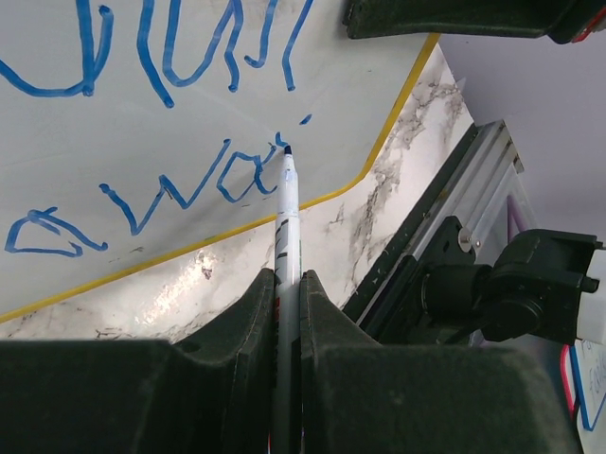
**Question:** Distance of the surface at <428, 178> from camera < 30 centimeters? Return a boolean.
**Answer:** False

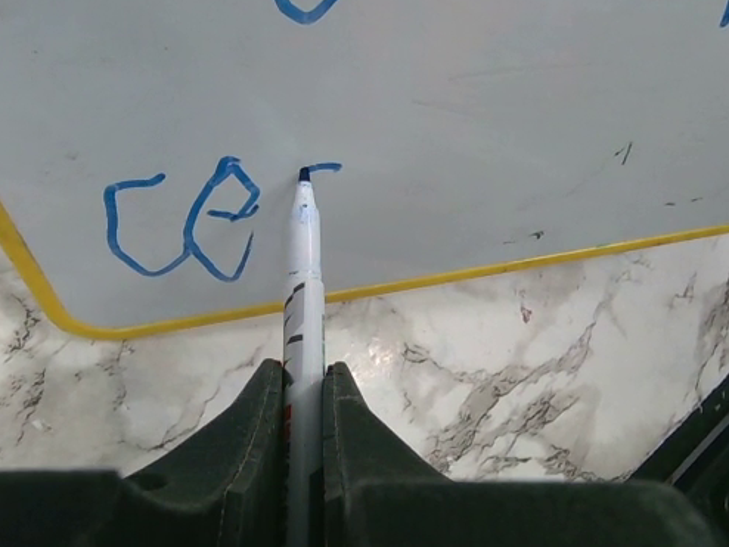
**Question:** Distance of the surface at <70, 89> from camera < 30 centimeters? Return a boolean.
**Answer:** True

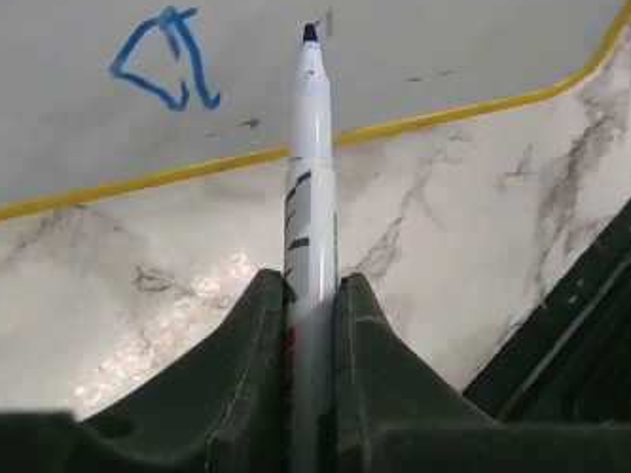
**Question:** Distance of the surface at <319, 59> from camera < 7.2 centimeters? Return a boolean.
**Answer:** False

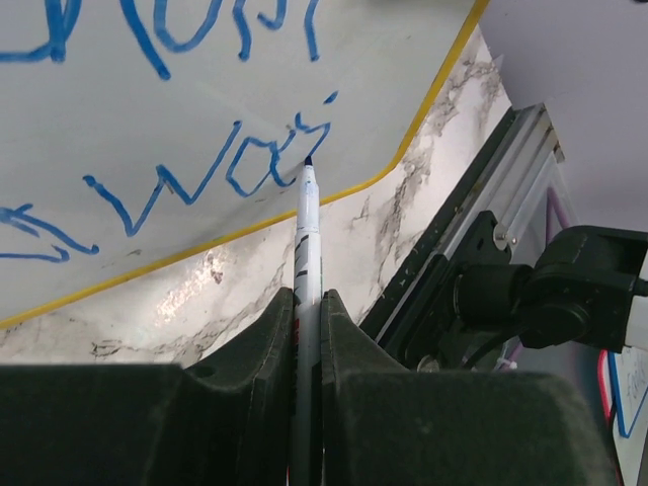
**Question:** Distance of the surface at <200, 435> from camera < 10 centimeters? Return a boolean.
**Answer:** True

